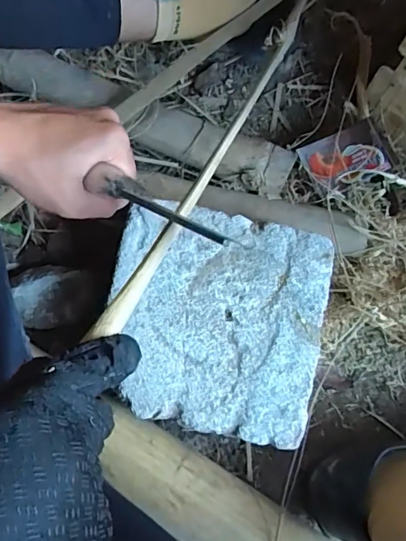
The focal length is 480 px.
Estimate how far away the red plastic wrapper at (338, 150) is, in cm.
52.3
